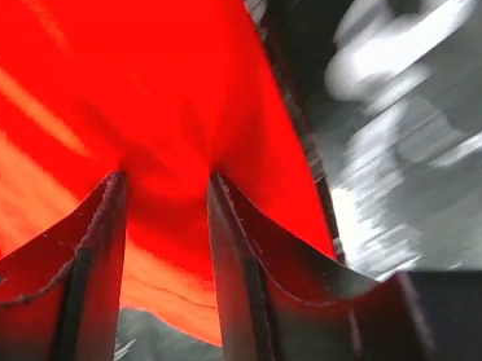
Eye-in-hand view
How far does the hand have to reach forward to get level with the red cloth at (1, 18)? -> 2.8 cm.
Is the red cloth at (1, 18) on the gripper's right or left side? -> Left.
